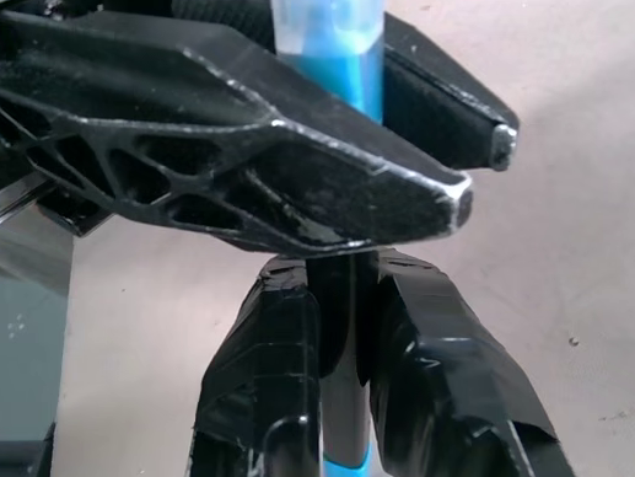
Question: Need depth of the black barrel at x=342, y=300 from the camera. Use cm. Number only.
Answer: 7.4

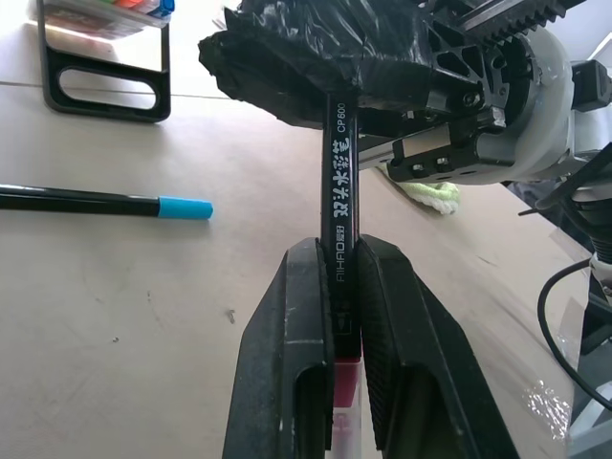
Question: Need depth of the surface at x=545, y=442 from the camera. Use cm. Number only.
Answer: 23.5

